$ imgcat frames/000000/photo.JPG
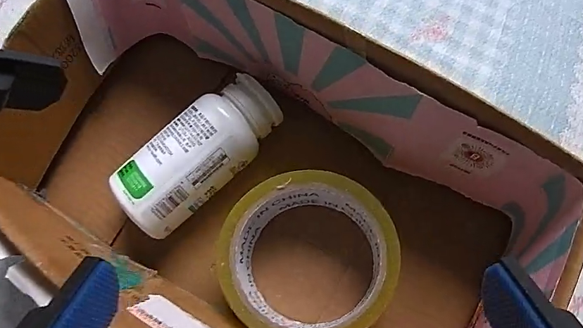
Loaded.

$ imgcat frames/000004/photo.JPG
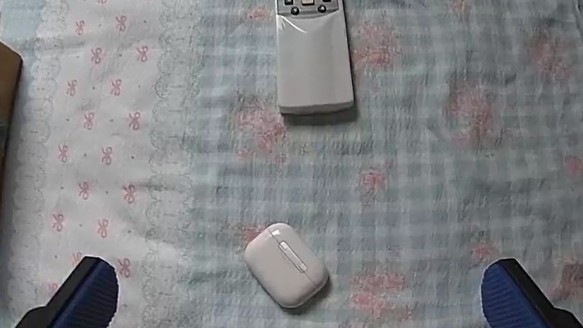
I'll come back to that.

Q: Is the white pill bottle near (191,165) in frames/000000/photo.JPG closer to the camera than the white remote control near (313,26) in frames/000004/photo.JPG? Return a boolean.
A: true
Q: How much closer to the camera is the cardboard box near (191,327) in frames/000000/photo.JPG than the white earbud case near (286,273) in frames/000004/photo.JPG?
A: 9.8 cm
